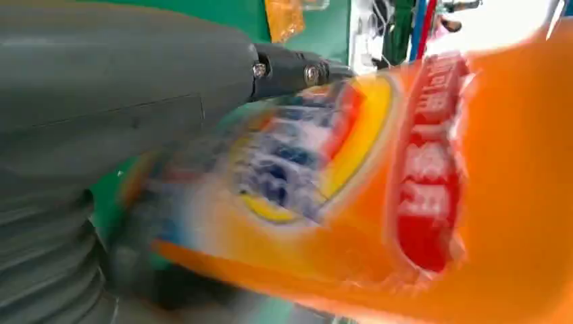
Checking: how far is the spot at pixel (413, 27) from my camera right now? 1941 millimetres
